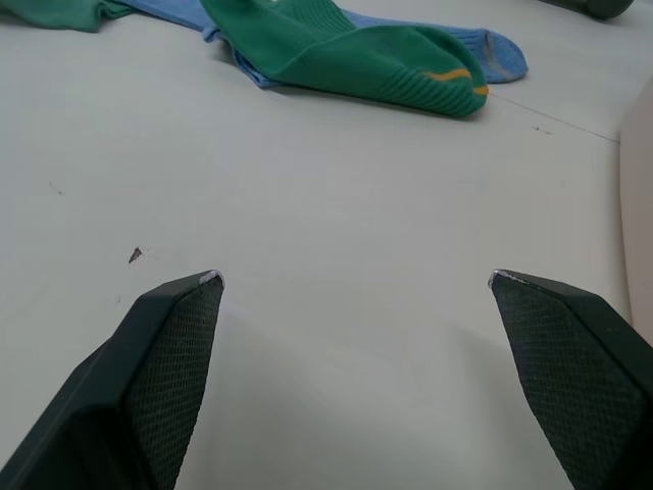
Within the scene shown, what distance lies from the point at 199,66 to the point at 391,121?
0.117 m

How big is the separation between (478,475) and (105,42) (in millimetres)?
286

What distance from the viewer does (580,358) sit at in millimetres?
68

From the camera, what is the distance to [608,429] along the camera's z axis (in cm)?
6.2

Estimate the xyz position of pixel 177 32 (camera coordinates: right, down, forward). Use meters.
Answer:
(-0.098, -0.140, 0.260)

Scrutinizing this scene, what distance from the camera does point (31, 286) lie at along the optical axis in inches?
4.76

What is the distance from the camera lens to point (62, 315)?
4.56 inches

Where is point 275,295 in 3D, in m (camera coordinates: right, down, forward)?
(-0.016, 0.017, 0.132)

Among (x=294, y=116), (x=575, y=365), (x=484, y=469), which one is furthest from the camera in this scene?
(x=294, y=116)

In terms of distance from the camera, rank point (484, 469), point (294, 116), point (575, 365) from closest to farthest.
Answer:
1. point (575, 365)
2. point (484, 469)
3. point (294, 116)

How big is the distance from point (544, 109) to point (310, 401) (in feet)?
0.796

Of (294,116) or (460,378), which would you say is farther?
(294,116)

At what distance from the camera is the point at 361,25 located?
27.4cm

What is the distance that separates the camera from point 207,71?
229mm

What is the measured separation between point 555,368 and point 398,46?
21.3cm

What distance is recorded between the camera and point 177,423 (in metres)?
0.071

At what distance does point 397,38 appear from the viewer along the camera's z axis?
237 mm

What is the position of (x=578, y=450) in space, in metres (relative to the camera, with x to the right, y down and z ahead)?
(0.044, 0.036, 0.069)

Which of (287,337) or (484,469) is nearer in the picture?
(484,469)

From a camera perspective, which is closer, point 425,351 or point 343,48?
point 425,351

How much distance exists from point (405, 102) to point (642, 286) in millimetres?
147

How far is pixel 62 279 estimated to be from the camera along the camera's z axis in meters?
0.124

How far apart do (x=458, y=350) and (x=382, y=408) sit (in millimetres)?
31
